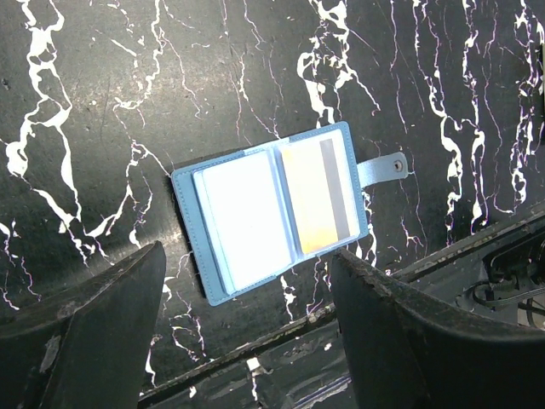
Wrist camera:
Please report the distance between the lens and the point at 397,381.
8.3 cm

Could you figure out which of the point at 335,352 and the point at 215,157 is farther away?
The point at 335,352

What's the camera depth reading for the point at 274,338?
31.5 cm

